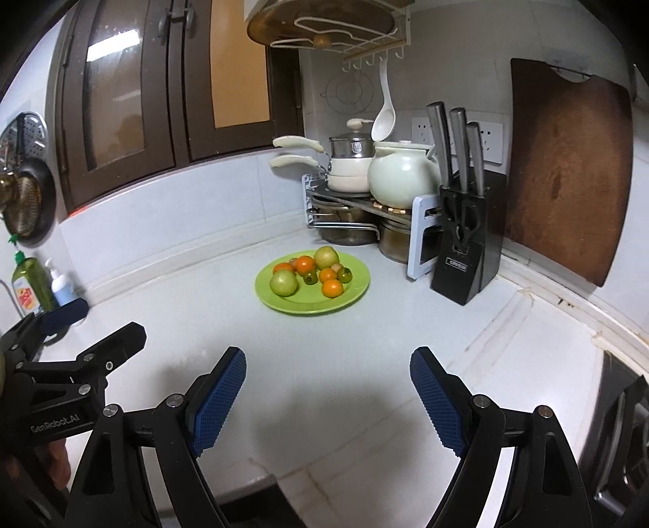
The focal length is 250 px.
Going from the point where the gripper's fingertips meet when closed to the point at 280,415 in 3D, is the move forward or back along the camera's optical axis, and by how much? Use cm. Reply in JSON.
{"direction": "forward", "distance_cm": 12.9}

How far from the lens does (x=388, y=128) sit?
1.562 feet

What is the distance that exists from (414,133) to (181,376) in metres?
0.722

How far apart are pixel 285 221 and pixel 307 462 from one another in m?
0.628

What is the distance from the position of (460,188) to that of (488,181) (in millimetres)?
52

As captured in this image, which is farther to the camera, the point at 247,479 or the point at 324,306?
the point at 324,306

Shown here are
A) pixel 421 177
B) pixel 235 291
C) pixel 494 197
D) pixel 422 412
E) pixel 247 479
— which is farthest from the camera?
pixel 235 291

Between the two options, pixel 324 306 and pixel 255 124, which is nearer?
pixel 324 306

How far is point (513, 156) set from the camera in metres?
0.340

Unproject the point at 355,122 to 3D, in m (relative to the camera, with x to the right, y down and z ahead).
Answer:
(0.066, -0.386, 0.528)

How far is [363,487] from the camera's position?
0.587 feet

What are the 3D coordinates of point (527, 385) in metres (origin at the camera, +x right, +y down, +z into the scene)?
(0.276, 0.148, 0.241)

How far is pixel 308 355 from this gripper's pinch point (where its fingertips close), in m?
0.223

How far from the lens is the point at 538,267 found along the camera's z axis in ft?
1.300

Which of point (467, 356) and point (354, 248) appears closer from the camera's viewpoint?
point (467, 356)

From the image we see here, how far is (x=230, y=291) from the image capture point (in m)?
0.489

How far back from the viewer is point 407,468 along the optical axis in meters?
0.191

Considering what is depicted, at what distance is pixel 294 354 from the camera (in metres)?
0.340

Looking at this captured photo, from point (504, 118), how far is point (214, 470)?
0.727 metres

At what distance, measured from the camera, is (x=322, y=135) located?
2.146 ft

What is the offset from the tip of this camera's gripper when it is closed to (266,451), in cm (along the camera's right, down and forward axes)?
(-6.8, 14.9, 8.8)

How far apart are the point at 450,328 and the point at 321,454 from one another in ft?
0.883

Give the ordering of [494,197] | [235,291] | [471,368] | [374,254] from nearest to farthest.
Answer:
[471,368]
[494,197]
[235,291]
[374,254]

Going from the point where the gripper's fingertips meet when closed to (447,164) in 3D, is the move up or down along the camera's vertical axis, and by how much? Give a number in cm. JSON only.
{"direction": "up", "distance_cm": 20.7}

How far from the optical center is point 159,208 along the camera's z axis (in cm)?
50.7

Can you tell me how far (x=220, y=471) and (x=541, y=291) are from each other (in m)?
0.628

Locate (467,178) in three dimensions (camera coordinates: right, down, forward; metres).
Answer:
(0.201, -0.145, 0.300)
